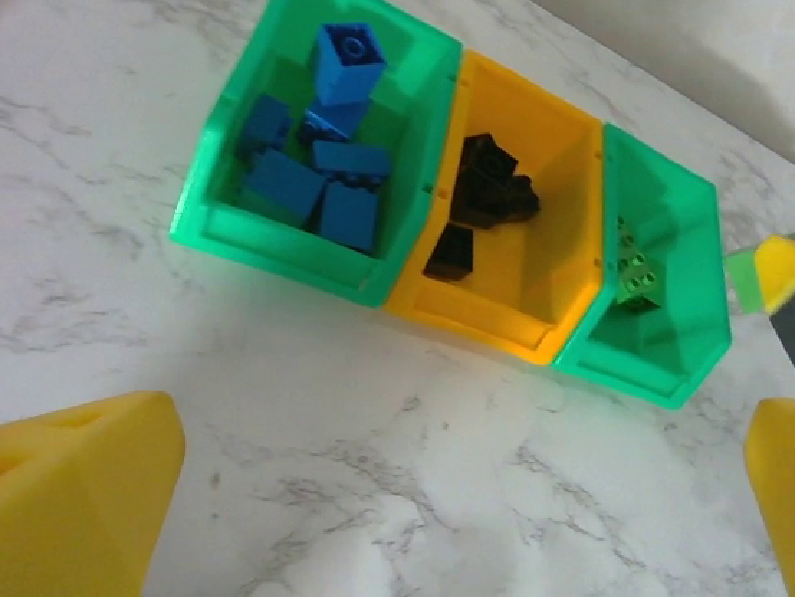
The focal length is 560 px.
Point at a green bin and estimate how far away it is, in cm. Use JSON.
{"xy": [413, 94], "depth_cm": 40.9}
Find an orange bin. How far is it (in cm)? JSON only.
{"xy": [532, 286], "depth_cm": 40.7}
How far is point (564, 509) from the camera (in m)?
0.37
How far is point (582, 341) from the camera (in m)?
0.37
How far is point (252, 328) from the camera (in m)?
0.32
